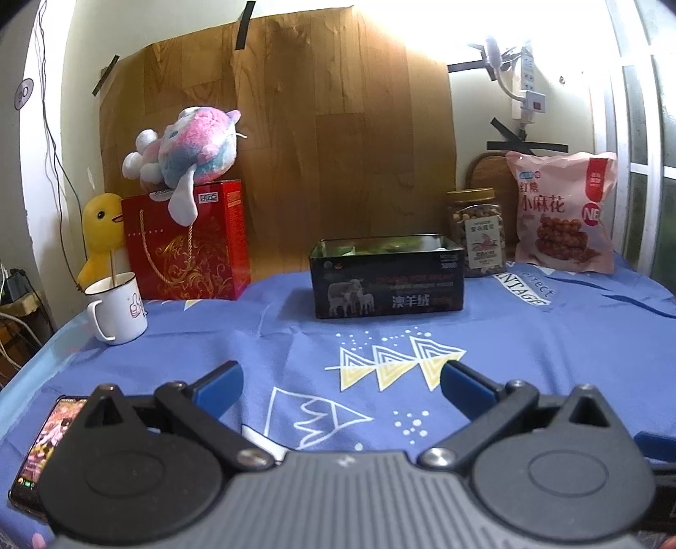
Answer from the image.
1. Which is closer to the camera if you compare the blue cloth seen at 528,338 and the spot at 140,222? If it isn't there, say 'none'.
The blue cloth seen at 528,338.
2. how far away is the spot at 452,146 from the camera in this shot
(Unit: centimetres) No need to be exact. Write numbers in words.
Fifty-three centimetres.
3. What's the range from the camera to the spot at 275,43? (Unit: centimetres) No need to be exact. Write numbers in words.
Forty-four centimetres.
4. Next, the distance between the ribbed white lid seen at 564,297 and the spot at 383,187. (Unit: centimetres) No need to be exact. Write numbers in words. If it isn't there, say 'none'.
none
